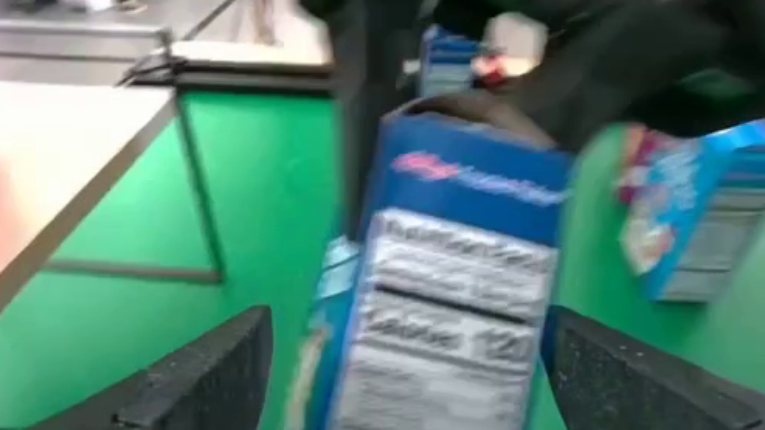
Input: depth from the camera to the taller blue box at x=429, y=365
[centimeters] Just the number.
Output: 8.9
